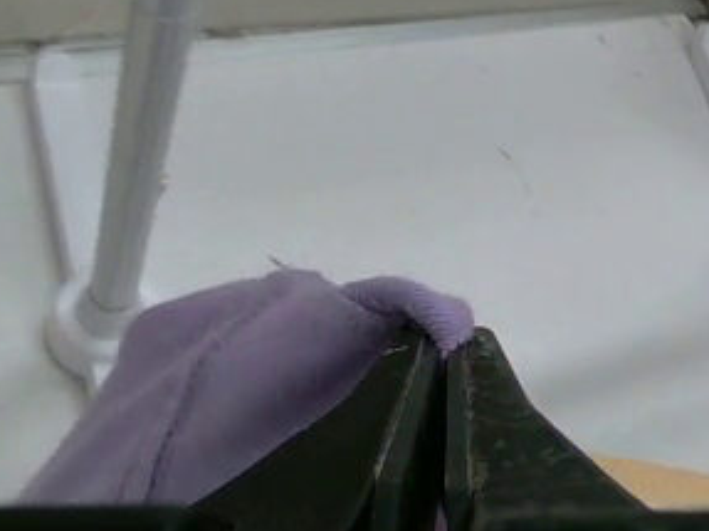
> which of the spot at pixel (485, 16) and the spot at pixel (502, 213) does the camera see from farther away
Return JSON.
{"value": "spot at pixel (485, 16)"}
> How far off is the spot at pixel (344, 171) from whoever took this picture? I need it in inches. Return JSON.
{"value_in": 26.2}
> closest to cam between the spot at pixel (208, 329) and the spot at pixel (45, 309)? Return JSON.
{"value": "spot at pixel (208, 329)"}
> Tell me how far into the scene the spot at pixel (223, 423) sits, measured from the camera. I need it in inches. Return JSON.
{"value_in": 6.9}
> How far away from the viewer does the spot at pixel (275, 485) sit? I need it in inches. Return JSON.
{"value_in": 3.4}
